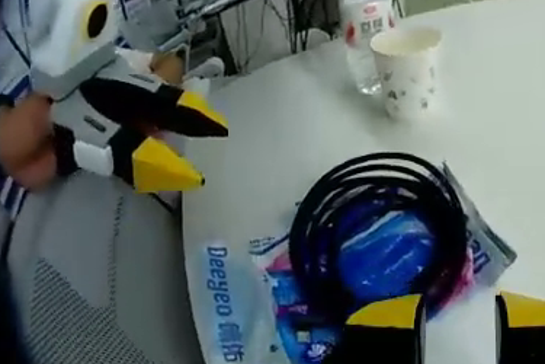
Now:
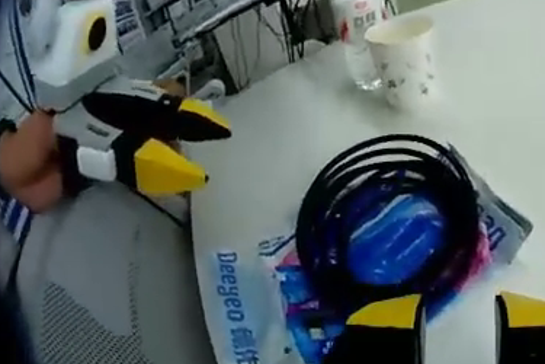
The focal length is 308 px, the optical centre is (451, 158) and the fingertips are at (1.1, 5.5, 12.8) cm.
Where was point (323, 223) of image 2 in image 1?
[316, 230]
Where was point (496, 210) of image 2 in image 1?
[483, 236]
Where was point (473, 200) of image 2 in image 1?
[463, 224]
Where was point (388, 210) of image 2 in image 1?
[380, 224]
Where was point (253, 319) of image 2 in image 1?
[241, 314]
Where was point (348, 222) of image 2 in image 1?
[340, 231]
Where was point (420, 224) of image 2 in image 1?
[409, 242]
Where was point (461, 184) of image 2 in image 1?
[452, 207]
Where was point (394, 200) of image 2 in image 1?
[386, 215]
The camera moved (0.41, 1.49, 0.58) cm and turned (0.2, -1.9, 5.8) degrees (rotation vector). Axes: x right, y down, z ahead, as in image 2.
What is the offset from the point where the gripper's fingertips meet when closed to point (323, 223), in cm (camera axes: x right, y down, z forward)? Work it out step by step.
Match in image 1: (316, 230)
Lens distortion: too large to triangulate
Depth ≈ 17.1 cm
Right of the camera ≈ -7.7 cm
Down from the camera ≈ 3.9 cm
From the fingertips = (right, down, depth) − fingertips = (-7.7, 3.9, 17.1) − (1.1, 5.5, 12.8) = (-8.8, -1.6, 4.3) cm
Between the fingers? no
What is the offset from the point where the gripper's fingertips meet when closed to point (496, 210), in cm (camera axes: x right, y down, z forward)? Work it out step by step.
Match in image 1: (483, 236)
Lens distortion: too large to triangulate
Depth ≈ 17.4 cm
Right of the camera = (x − centre x) × depth ÷ focal length = (496 − 451) × 17.4 ÷ 308 = 2.5 cm
Down from the camera = (y − centre y) × depth ÷ focal length = (210 − 158) × 17.4 ÷ 308 = 2.9 cm
From the fingertips = (right, down, depth) − fingertips = (2.5, 2.9, 17.4) − (1.1, 5.5, 12.8) = (1.4, -2.6, 4.6) cm
Between the fingers? no
